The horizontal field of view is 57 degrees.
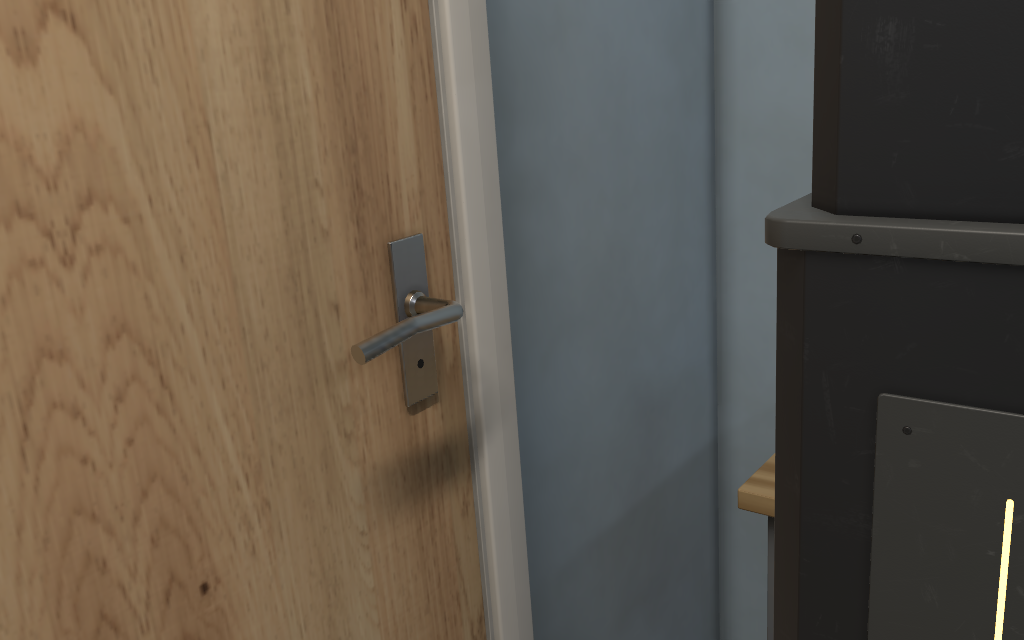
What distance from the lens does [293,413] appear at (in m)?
0.730

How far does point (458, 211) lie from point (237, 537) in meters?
0.342

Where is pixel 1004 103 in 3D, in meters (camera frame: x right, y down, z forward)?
(0.224, -0.099, 0.426)

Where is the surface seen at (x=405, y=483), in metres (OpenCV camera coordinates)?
(-0.096, 0.148, 0.845)

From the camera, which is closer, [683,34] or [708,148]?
[683,34]

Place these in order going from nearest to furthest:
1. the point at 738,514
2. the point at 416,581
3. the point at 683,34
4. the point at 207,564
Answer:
the point at 207,564 → the point at 416,581 → the point at 683,34 → the point at 738,514

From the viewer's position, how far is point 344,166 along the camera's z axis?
74.3cm

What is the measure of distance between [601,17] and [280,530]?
2.592 ft

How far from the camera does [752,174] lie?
1497 millimetres

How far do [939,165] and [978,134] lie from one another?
0.022 metres

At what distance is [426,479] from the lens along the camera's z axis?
86.8cm

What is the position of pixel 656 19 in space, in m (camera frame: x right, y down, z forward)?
(0.204, -0.425, 1.323)

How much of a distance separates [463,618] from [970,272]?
65.1 cm

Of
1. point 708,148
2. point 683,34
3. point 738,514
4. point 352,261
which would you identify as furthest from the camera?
point 738,514

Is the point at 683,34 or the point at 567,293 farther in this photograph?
the point at 683,34

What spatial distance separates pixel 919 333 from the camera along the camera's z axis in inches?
18.13

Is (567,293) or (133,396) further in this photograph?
(567,293)

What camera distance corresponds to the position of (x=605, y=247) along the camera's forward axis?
128.3cm

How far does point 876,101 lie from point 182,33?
0.434 meters

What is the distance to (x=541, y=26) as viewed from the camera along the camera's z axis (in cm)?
110.8

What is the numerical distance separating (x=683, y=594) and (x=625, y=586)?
0.745 feet

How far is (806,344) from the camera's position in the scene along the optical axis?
497 millimetres

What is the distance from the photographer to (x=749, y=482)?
3.391 ft
